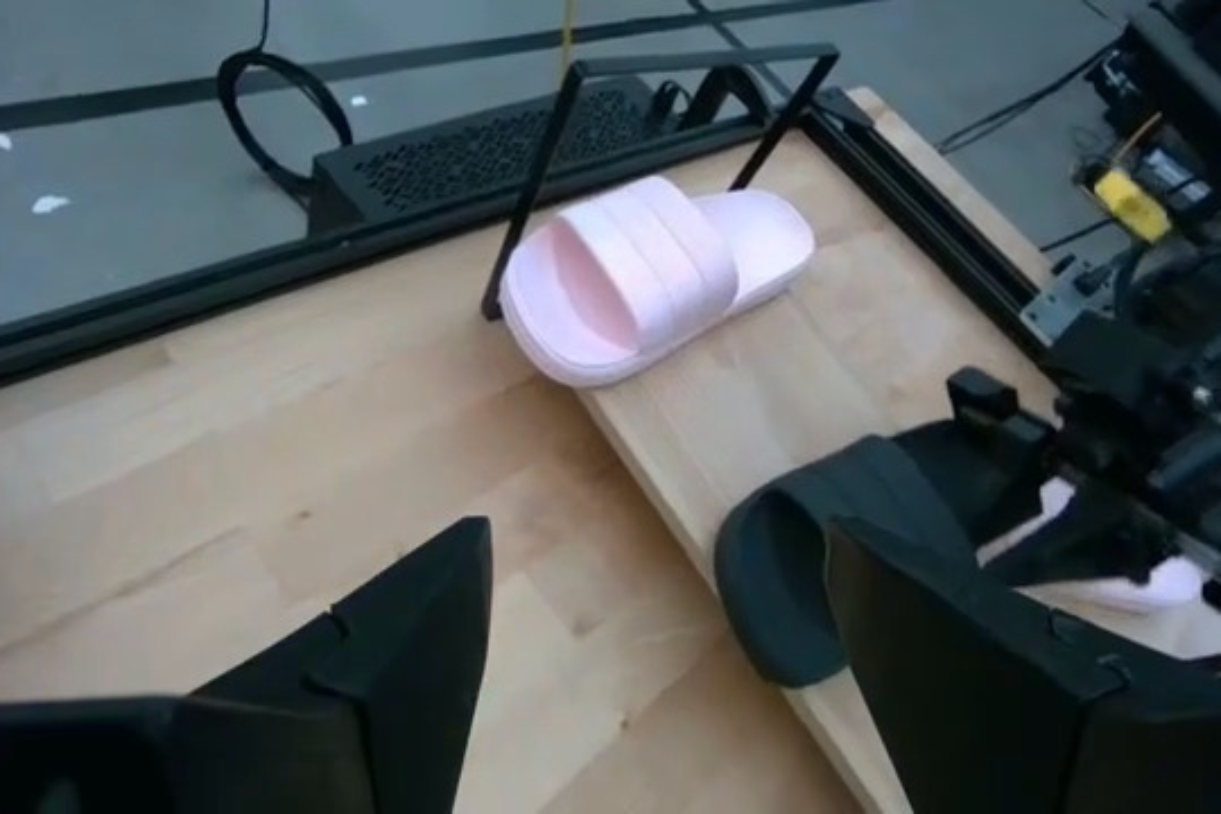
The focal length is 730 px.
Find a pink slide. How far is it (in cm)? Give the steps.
Pixel: (650, 261)
Opposite edges: (611, 191), (693, 337)
Size in pixels = √((693 − 611)² + (337 − 191)²) = 167 px
Real size ≈ 9.5 cm
Distance from the camera = focal length × real size / size in pixels = 730 × 9.5 / 167 = 41.5 cm
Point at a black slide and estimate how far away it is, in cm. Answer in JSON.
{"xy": [867, 485], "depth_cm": 37.2}
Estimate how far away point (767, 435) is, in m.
0.436
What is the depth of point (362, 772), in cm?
6.1
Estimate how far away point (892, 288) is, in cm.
64.6
